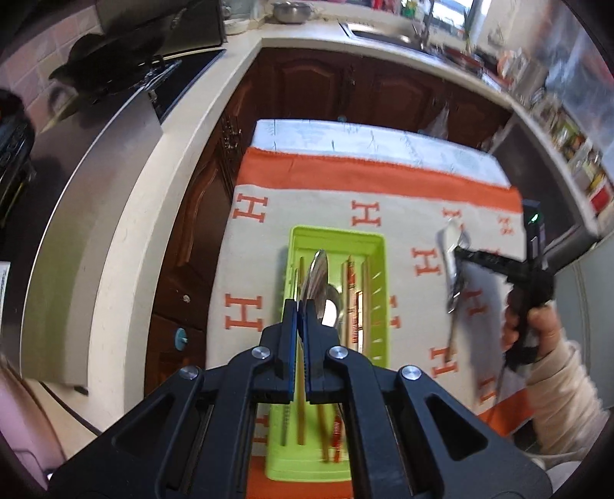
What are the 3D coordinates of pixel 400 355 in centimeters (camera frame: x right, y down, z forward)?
(12.9, 14.9, 26.2)

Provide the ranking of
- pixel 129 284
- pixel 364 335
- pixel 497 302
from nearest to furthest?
pixel 129 284
pixel 364 335
pixel 497 302

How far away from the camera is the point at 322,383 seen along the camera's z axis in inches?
2.65

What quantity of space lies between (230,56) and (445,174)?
0.601m

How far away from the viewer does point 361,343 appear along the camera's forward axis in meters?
0.263

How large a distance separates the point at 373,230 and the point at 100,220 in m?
0.363

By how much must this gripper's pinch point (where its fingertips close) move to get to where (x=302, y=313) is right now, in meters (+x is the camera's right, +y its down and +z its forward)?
(0.001, 0.001, -0.017)

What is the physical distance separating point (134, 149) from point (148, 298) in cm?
18.4

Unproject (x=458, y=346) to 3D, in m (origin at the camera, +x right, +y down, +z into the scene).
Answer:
(0.231, 0.154, 0.266)

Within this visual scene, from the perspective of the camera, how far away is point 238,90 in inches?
20.77

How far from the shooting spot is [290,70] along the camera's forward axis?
682mm

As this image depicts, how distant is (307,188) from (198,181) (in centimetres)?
18.9

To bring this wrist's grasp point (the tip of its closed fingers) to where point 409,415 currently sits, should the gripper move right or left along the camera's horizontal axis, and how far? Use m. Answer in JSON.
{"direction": "right", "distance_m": 0.032}

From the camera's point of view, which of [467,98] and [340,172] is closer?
[340,172]

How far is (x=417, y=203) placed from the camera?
378mm

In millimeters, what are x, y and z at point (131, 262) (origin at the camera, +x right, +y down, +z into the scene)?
(-176, 22, 199)

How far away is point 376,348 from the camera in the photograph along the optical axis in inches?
9.64

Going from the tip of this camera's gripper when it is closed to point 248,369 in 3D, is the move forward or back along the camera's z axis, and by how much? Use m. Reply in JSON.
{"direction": "back", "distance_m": 0.061}

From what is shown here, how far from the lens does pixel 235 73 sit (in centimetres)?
40.4

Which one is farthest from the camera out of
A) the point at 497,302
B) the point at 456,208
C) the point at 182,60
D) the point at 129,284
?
the point at 182,60

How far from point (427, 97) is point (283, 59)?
57.8 cm

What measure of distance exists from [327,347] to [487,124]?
1239 mm

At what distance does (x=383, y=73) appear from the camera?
66.4cm

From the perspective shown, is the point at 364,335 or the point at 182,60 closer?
the point at 364,335

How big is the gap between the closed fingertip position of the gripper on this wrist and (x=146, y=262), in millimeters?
177

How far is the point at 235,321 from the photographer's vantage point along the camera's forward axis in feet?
0.885

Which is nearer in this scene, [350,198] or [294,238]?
[294,238]
